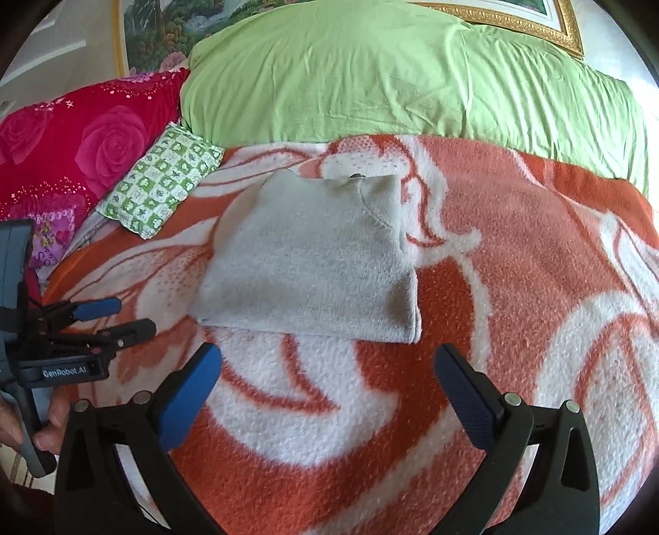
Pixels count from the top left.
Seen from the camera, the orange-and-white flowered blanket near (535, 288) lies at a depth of 21.5 centimetres.
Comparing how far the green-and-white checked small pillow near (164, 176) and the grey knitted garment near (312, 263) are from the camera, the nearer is the grey knitted garment.
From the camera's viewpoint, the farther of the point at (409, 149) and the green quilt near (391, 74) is the point at (409, 149).
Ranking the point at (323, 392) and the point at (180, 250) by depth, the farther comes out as the point at (180, 250).
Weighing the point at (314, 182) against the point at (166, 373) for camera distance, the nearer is the point at (166, 373).
